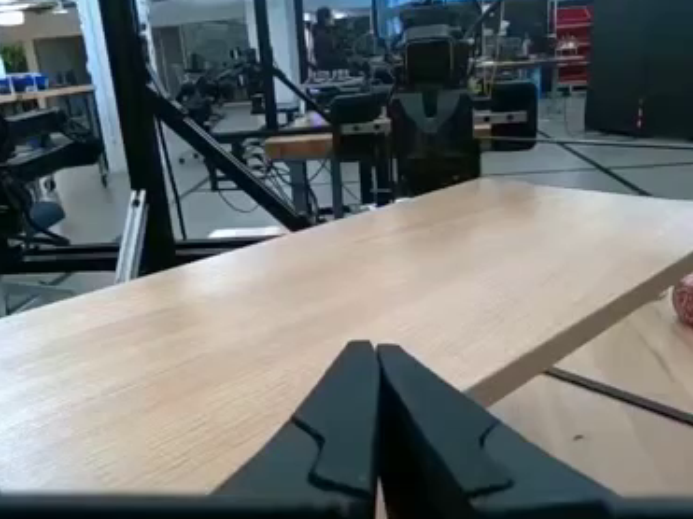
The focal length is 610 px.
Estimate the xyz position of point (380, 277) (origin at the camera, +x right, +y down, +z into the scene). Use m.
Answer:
(0.016, 0.008, 0.289)

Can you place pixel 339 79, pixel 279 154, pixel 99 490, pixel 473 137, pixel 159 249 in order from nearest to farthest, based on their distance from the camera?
1. pixel 99 490
2. pixel 473 137
3. pixel 159 249
4. pixel 279 154
5. pixel 339 79

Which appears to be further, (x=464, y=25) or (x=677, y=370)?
(x=464, y=25)

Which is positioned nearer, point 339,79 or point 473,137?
point 473,137

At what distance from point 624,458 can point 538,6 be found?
6015 mm

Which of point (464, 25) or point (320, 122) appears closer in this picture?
point (464, 25)

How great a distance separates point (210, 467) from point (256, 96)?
2560 millimetres

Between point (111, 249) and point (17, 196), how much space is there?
0.15 m

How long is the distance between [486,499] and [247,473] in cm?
2.4

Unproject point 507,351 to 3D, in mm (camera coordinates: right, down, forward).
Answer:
(55, 32, 211)

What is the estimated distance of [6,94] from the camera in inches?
182.21

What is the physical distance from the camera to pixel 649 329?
546mm

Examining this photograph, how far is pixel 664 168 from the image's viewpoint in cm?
487.8

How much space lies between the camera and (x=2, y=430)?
180mm

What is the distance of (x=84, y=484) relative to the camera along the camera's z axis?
0.504 feet

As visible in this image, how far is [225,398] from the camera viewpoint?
0.19 m

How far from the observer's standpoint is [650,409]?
429mm

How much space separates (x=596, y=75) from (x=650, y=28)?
564 mm

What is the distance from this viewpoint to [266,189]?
0.77 m

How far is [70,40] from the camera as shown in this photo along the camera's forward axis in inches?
201.07

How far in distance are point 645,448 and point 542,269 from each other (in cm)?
18.4

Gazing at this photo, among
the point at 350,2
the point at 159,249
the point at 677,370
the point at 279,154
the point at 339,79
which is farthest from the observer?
the point at 350,2

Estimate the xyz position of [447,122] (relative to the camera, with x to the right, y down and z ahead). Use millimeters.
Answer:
(87, -119, 534)
